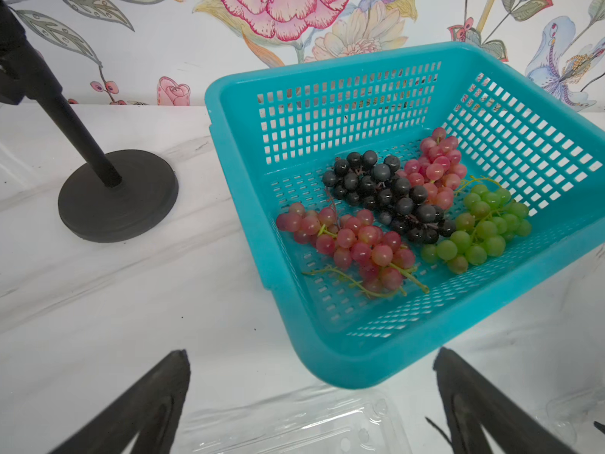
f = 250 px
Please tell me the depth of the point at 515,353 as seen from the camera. The camera is 228 mm from the point at 515,353.
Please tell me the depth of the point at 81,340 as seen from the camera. The camera is 218 mm from the point at 81,340.
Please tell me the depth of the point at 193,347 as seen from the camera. The camera is 219 mm from the point at 193,347.
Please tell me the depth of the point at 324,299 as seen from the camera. The camera is 243 mm from the point at 324,299.
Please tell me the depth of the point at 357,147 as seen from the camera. The camera is 344 mm from the point at 357,147.
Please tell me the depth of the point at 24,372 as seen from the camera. The camera is 206 mm from the point at 24,372.
